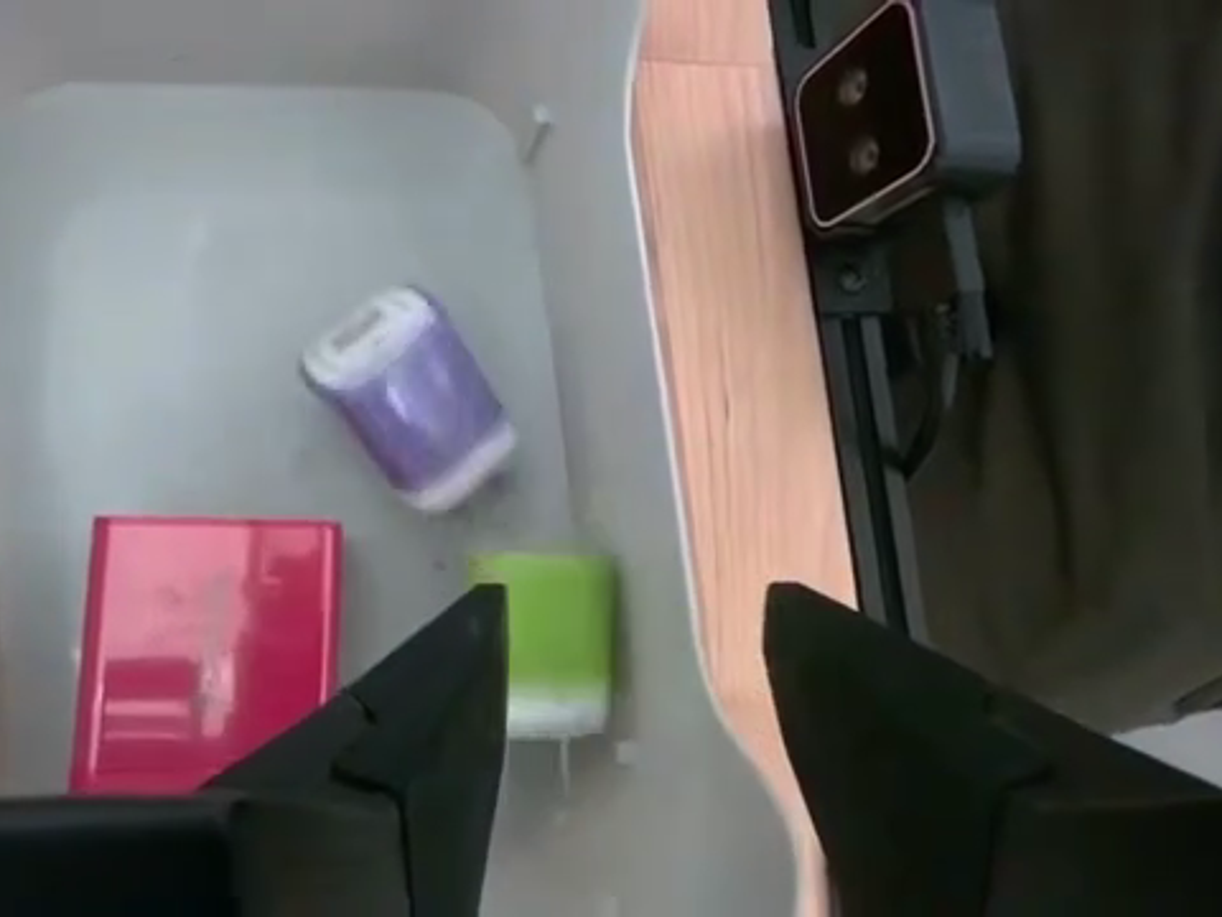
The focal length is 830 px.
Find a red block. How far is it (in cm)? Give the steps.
Location: (212, 648)
Edges: (82, 654), (334, 659)
Size in pixels = √((334 - 82)² + (659 - 654)²) = 252 px
Real size ≈ 4.4 cm
Distance = focal length × real size / size in pixels = 830 × 4.4 / 252 = 14.5 cm
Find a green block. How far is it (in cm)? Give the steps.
Location: (551, 632)
Edges: (544, 554), (544, 737)
Size in pixels = 737 - 554 = 183 px
Real size ≈ 3.7 cm
Distance = focal length × real size / size in pixels = 830 × 3.7 / 183 = 16.8 cm
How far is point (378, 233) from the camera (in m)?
0.197
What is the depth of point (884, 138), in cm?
19.4
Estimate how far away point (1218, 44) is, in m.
0.474
